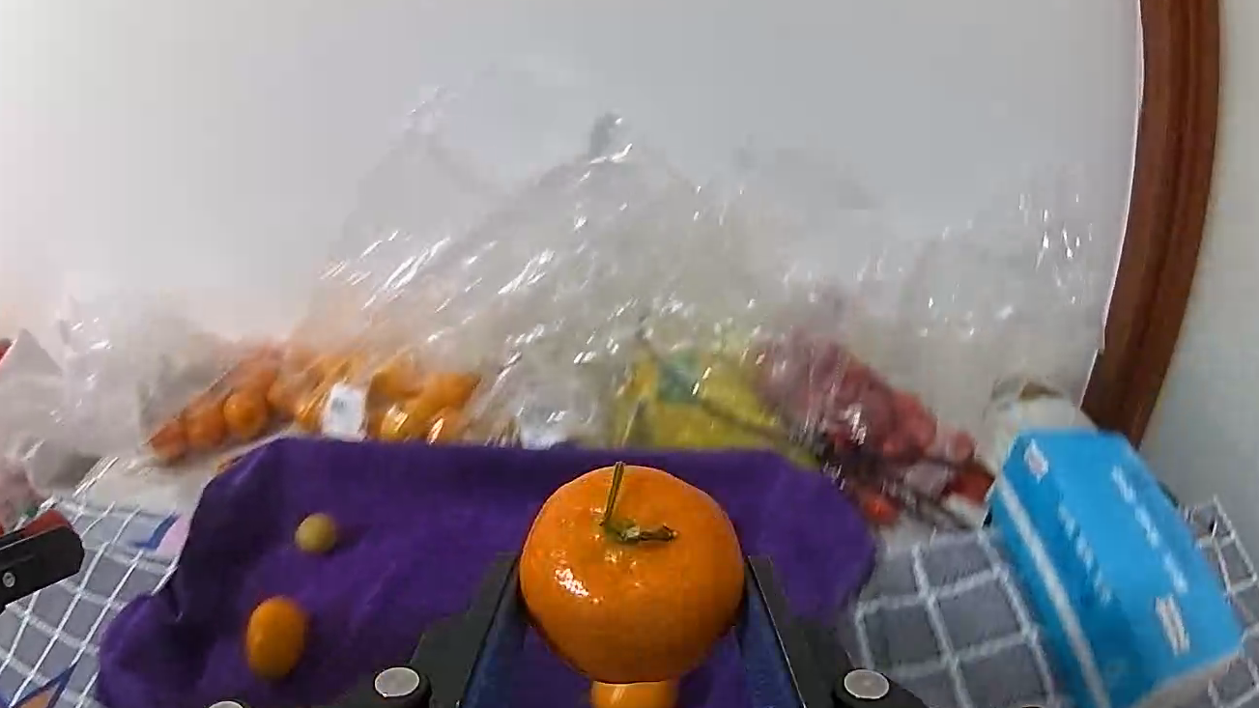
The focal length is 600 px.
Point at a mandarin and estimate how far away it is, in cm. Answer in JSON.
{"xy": [628, 571], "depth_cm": 10.0}
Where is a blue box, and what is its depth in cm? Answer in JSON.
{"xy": [1114, 583], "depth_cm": 18.4}
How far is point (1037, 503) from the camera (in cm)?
24.3
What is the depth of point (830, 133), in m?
0.370
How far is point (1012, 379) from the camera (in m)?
0.394
